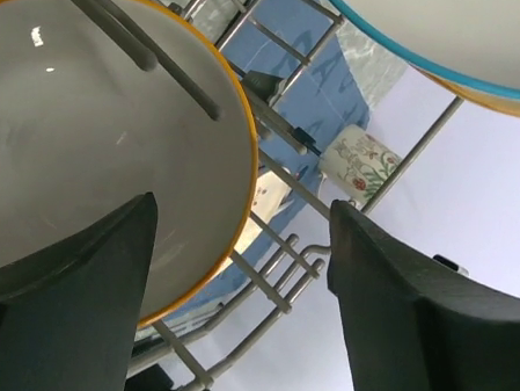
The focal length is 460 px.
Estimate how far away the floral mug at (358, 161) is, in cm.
73.6
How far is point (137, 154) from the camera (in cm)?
16.8
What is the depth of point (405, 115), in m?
0.86
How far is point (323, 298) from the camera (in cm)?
85.0
